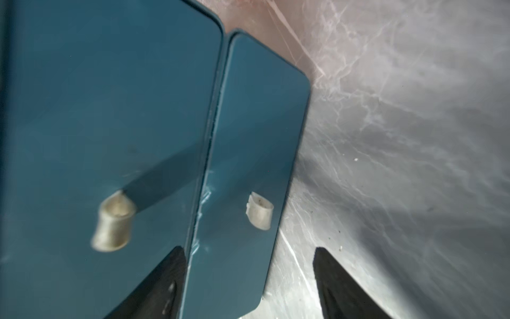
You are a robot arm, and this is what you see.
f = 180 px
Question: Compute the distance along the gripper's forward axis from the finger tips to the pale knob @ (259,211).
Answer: 2.0 cm

